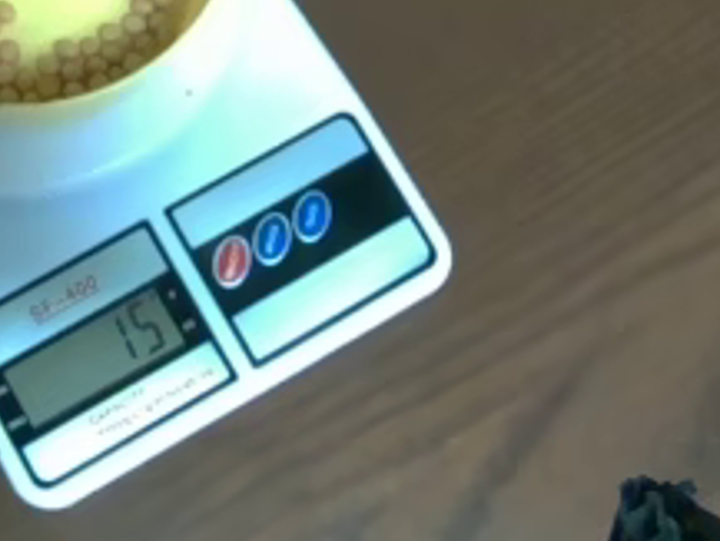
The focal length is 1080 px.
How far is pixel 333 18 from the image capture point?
0.377 m

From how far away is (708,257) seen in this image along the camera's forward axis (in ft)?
1.250

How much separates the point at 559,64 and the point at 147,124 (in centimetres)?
15.1

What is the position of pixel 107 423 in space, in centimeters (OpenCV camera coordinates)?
(-7.4, 4.5, 31.5)

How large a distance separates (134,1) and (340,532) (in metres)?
0.172

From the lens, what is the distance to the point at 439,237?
349mm

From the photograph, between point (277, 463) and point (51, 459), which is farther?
point (277, 463)

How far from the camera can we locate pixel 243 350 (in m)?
0.328

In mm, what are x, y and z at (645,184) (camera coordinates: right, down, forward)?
(90, -29, 383)

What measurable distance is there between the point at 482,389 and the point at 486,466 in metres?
0.023

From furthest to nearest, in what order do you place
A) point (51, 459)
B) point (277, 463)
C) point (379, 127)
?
point (379, 127), point (277, 463), point (51, 459)

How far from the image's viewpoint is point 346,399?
346mm

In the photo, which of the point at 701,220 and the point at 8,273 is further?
the point at 701,220

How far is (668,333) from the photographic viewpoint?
0.372m

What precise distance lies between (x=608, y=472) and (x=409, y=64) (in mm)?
144

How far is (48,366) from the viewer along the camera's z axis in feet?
1.023

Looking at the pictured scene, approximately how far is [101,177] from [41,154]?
2.6 cm

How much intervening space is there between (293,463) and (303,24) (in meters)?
0.139

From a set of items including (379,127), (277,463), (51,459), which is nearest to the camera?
(51,459)

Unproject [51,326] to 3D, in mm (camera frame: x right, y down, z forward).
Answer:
(-92, 17, 313)

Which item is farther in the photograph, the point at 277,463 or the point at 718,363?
the point at 718,363

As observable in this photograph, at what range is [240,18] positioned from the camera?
1.129 feet

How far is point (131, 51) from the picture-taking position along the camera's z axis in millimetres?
315
